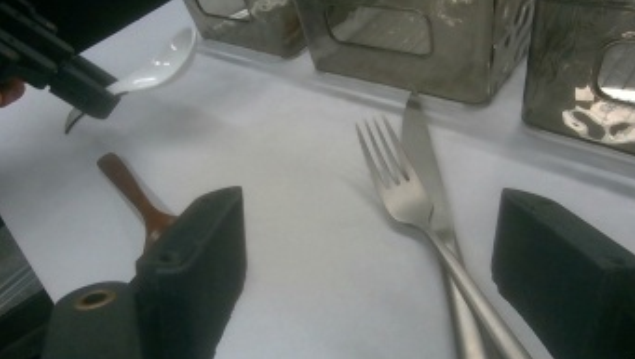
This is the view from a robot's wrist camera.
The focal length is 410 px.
- What's the camera's distance to pixel 95,315? A rough figure will do.
- 6 centimeters
- What's the camera's distance to the silver fork located at 414,205? A rough figure will do.
- 21 centimeters
- What's the camera's distance to pixel 395,237? A rough figure will do.
- 21 centimeters
